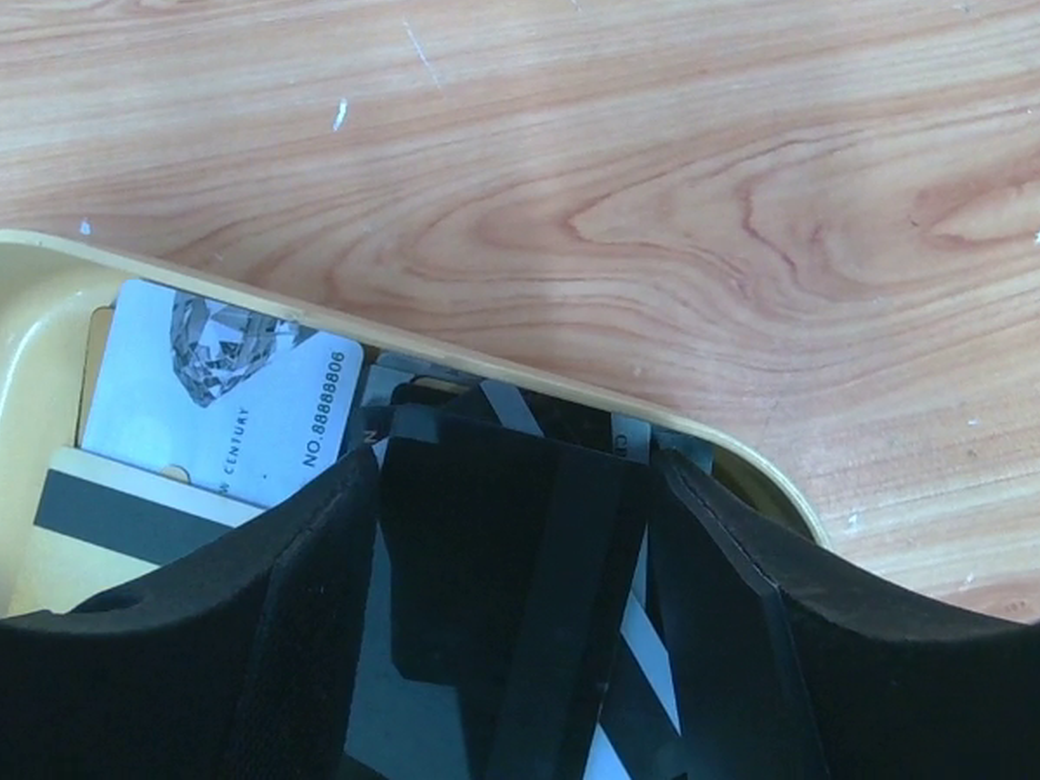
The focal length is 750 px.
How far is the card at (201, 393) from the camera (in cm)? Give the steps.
Real span ≈ 5.4 cm
Opposite edges: (100, 365), (345, 433)
Span in the image = √((345 - 100)² + (433 - 365)²) = 254 px
Distance = focal length × real span / span in the image = 750 × 5.4 / 254 = 15.9 cm
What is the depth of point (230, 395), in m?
0.157
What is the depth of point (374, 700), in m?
0.146
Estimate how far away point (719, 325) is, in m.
0.172
